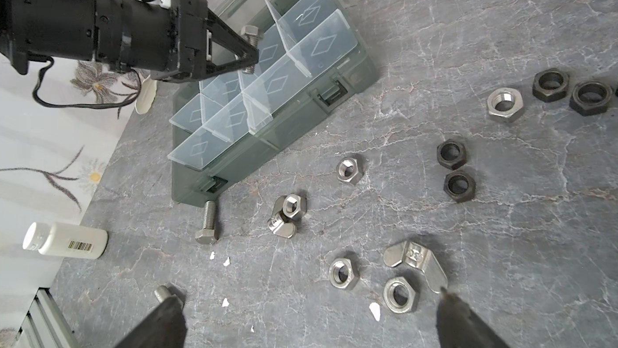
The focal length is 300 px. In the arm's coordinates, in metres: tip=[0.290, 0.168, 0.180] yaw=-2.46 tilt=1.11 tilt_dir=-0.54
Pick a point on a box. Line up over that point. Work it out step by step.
Box: pixel (277, 139)
Spot straight below the gripper: (442, 322)
Error right in the picture ≈ -0.134 m
Error up in the picture ≈ 0.176 m
Picture right, in the arm's axes = (cos(yaw), sin(yaw)) = (cos(-2.46), sin(-2.46)) = (-0.777, -0.630)
Picture up, in the arm's axes = (-sin(yaw), cos(yaw)) = (0.630, -0.777)
Move = error right * picture right + error up * picture up = -0.134 * (-0.777, -0.630) + 0.176 * (0.630, -0.777) = (0.215, -0.052) m
New position = tip + move = (0.290, 0.168) + (0.215, -0.052) = (0.505, 0.116) m
Length of the move = sqrt(0.215^2 + (-0.052)^2) = 0.221 m
Lined up before the move (within 0.02 m)? 0.221 >= 0.02, so no
